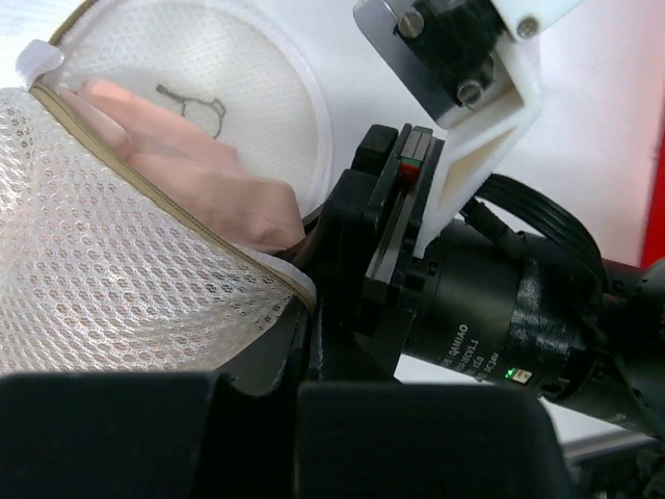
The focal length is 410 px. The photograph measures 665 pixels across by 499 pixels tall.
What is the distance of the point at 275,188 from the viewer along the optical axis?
17.0cm

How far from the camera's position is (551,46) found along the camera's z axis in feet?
1.03

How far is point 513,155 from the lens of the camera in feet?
1.05

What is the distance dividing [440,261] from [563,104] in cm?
27.6

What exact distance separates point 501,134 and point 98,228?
5.88 inches

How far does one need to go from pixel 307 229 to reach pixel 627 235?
365 millimetres

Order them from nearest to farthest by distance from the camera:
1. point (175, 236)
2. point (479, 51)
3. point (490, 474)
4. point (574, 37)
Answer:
point (490, 474)
point (479, 51)
point (175, 236)
point (574, 37)

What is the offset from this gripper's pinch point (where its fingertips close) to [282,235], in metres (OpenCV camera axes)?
(-0.014, -0.025, 0.020)

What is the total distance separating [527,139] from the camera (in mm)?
322

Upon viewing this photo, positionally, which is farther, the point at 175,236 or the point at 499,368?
the point at 175,236

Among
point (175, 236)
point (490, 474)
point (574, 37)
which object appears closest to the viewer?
point (490, 474)

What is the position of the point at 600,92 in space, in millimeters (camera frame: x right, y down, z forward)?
(227, -135, 340)

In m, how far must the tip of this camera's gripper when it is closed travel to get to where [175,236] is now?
0.06

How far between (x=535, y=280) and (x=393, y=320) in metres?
0.05

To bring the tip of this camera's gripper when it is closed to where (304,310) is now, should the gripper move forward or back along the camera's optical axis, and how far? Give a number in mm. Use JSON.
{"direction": "back", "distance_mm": 27}

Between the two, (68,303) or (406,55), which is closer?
(406,55)

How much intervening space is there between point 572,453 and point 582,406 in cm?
36.2

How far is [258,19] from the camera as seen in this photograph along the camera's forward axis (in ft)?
0.77

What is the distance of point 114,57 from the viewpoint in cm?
21.4

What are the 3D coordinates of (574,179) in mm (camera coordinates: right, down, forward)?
(210, -63, 348)

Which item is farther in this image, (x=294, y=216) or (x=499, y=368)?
(x=294, y=216)

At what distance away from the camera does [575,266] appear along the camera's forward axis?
0.13m

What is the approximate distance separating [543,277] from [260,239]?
10.7 cm

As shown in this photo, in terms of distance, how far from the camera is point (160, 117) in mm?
196

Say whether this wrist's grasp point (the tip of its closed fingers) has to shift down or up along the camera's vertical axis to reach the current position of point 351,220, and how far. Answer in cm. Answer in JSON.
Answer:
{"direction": "up", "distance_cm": 2.7}

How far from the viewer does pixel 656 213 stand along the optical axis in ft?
1.26

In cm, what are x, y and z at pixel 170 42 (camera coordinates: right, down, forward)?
(-8.8, -11.6, 22.3)
